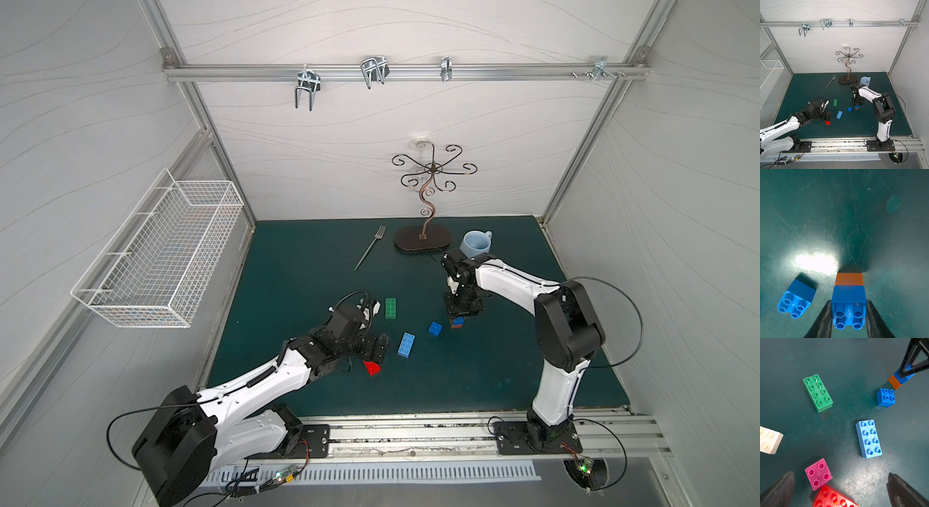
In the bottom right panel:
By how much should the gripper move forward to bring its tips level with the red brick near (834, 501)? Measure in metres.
0.017 metres
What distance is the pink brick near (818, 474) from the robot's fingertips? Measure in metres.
0.065 metres
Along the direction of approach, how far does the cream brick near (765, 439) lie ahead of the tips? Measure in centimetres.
5.8 centimetres
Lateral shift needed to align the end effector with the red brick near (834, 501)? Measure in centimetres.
left by 1.0 centimetres
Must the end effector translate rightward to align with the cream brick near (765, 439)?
no
